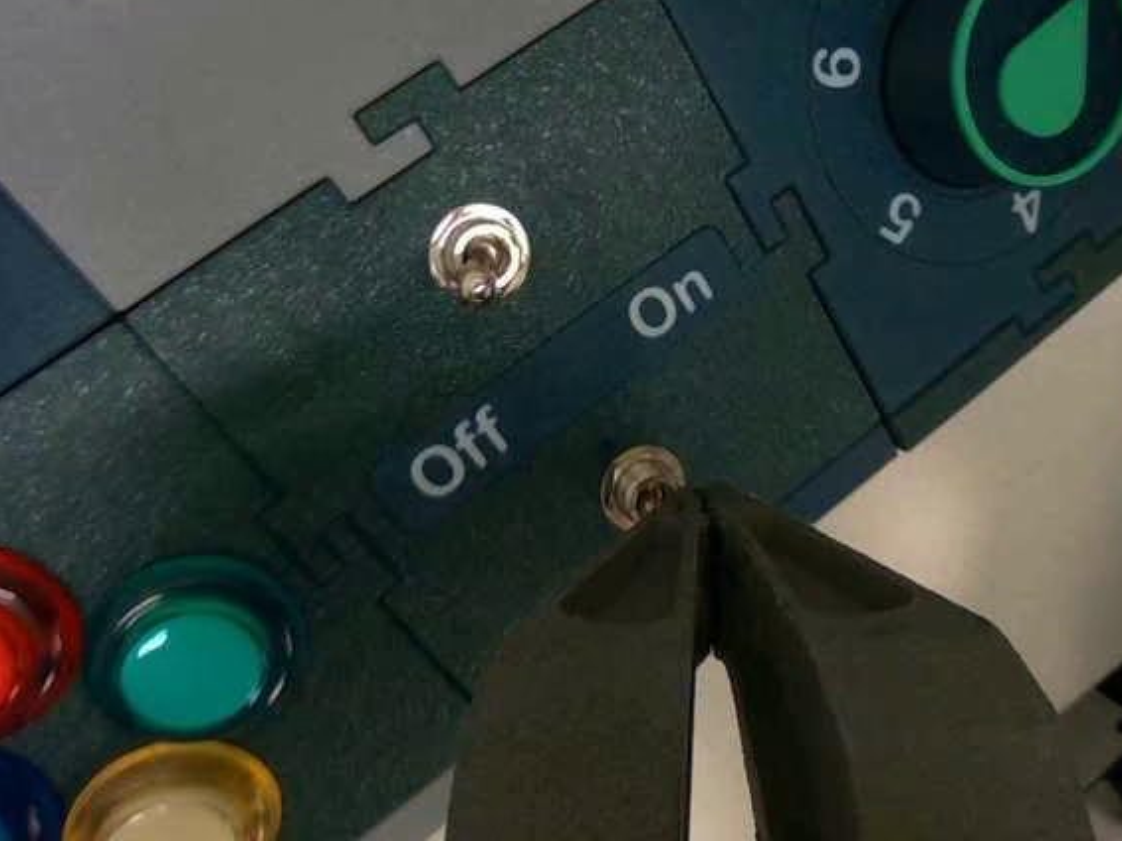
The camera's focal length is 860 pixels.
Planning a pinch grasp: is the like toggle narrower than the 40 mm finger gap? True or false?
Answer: true
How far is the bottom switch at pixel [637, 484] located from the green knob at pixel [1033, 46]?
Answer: Close to 105 mm.
